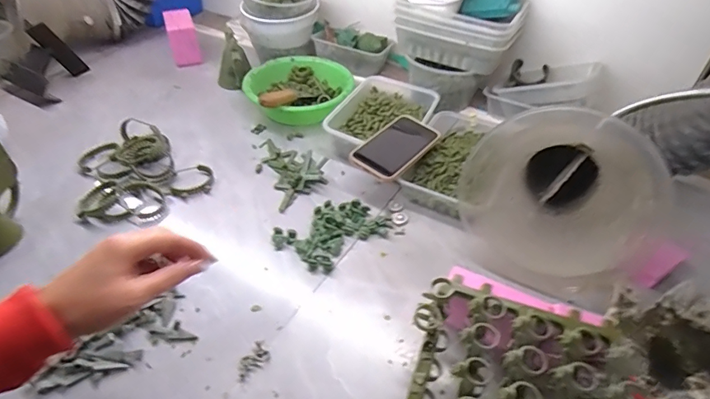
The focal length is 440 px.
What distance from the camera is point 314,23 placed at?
943 millimetres

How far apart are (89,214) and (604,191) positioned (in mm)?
697

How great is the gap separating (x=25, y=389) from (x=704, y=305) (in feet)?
2.529

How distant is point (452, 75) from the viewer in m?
0.805

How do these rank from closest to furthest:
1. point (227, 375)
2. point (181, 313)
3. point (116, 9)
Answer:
1. point (227, 375)
2. point (181, 313)
3. point (116, 9)

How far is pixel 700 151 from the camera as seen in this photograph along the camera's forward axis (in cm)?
57.8

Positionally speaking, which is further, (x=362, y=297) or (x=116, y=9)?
(x=116, y=9)

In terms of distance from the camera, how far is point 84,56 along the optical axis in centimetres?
96.6

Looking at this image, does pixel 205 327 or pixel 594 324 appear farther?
pixel 205 327

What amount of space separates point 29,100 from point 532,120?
956mm

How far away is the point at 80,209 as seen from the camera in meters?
0.632

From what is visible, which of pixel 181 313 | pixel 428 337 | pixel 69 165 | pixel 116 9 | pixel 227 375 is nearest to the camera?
pixel 428 337

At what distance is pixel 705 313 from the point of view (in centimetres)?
53.3

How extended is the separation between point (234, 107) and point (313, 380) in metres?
0.578

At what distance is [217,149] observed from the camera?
0.756 m

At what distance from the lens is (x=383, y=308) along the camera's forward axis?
1.765ft

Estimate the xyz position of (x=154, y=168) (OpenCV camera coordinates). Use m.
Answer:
(-0.329, -0.050, 0.722)

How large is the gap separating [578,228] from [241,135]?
0.557 meters

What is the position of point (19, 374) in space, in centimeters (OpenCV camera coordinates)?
(-25.5, 13.3, 33.4)

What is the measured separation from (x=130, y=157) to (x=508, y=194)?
57.5 centimetres

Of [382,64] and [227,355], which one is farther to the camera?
[382,64]

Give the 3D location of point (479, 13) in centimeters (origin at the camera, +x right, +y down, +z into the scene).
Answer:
(21.4, -32.0, 75.8)

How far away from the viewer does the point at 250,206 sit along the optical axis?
66.2 centimetres
